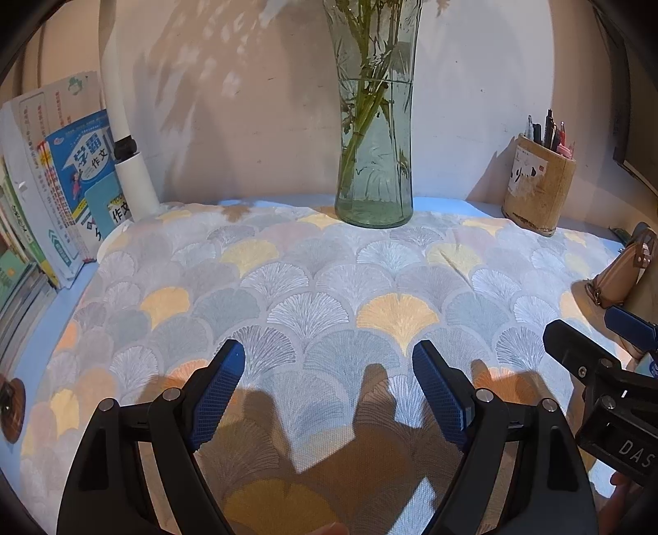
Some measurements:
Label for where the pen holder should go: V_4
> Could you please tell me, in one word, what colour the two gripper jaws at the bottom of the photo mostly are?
Black
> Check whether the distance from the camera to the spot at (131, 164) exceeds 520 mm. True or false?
False
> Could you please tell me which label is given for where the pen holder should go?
V_4
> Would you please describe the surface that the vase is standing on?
The vase is standing on a table covered with a cloth in a scalloped, fan-like pattern.
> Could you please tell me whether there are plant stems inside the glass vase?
Yes, there are green plant stems inside the glass vase.
